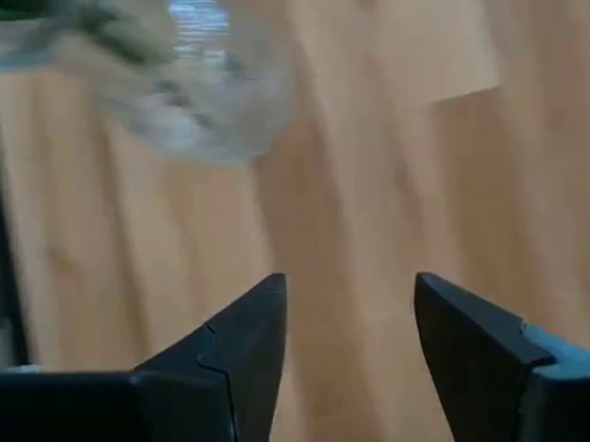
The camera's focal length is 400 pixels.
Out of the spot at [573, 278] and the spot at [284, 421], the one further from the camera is the spot at [284, 421].
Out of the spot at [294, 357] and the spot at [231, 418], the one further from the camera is the spot at [294, 357].
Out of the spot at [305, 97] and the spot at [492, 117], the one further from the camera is the spot at [305, 97].
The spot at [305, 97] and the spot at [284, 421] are 18.0 cm apart.
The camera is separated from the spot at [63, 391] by 3.7 cm.
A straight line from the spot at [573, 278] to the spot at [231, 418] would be 17.7 cm long.
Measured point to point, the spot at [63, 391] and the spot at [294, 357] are 19.5 cm apart.
